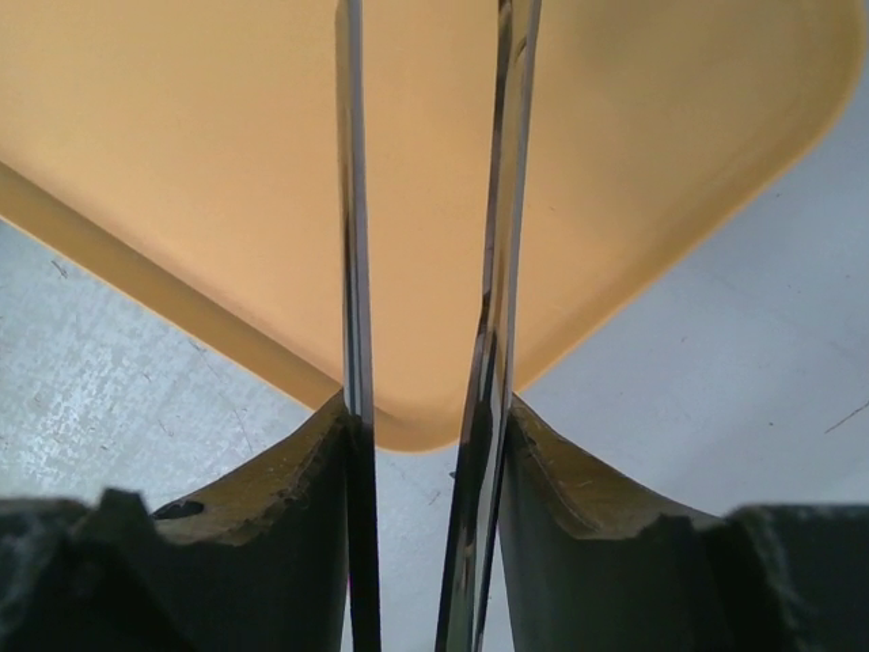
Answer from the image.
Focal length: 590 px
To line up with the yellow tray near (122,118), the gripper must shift left.
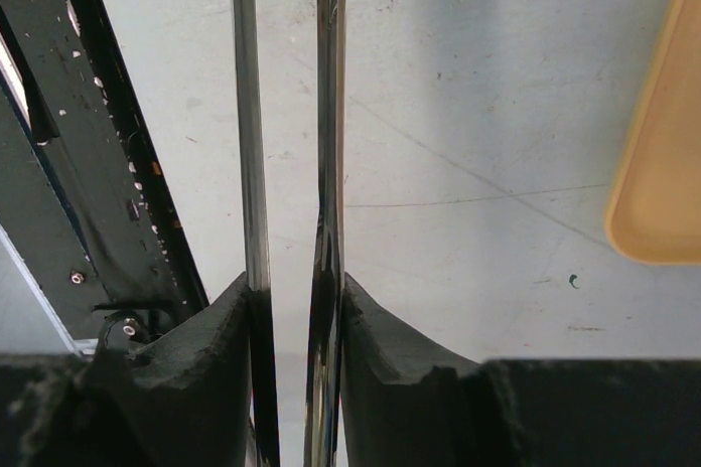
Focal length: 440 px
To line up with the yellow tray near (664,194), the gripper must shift right.
